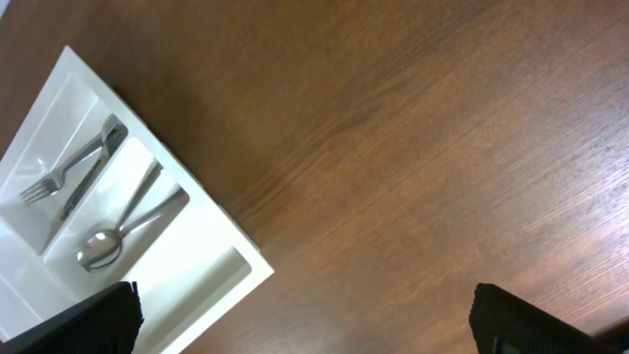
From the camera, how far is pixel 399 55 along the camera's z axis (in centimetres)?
34.0

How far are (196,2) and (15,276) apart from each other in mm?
465

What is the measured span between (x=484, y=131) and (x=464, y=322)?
206 mm

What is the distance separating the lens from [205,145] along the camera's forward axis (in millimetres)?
409

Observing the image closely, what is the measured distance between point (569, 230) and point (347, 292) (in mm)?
232

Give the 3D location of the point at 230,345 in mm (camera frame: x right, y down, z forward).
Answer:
(-113, 226, 463)

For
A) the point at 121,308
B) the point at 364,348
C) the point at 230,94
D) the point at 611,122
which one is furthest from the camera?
the point at 364,348

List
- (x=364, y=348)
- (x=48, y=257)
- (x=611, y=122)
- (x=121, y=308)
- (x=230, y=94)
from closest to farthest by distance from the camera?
1. (x=121, y=308)
2. (x=611, y=122)
3. (x=230, y=94)
4. (x=364, y=348)
5. (x=48, y=257)

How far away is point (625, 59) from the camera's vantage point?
0.301m

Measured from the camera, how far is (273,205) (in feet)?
1.328

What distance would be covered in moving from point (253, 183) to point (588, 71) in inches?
13.36

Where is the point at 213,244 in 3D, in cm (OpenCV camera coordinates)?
(-12.6, 8.3, 42.9)

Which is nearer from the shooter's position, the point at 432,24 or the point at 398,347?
the point at 432,24

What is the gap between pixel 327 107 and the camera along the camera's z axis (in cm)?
36.7

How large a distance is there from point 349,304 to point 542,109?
0.926 feet

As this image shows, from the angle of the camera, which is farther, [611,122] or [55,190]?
[55,190]

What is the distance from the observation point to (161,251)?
434 mm

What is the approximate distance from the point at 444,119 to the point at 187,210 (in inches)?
11.40

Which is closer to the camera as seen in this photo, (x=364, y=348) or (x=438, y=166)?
(x=438, y=166)

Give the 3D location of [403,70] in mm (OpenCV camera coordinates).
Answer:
(86, -105, 342)

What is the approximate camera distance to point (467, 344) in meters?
0.388

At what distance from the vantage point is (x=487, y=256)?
362mm

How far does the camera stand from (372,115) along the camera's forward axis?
358 millimetres
